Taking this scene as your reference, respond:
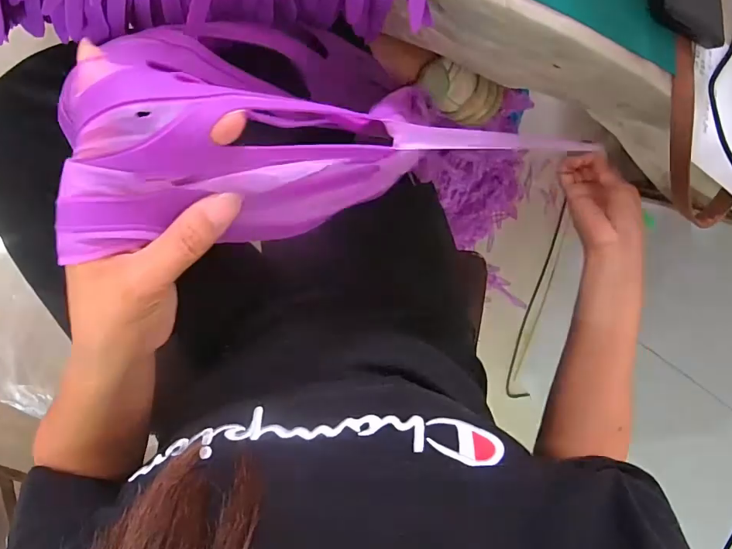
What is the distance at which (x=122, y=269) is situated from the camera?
191 mm

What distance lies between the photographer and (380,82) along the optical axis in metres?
0.422

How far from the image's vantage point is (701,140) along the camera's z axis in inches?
12.50

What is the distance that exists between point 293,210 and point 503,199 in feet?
2.913

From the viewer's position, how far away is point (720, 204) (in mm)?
353

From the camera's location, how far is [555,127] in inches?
44.07

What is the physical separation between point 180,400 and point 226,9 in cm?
27.3

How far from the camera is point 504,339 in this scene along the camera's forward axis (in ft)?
3.862

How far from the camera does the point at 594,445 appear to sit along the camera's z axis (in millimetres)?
377

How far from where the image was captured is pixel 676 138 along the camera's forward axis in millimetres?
305

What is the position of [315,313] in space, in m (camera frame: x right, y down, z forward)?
(-0.044, 0.034, 0.415)

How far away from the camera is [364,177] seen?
265mm

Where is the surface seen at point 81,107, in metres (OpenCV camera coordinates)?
(-0.121, -0.078, 0.174)

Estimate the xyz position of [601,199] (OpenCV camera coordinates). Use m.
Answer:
(0.217, -0.071, 0.393)
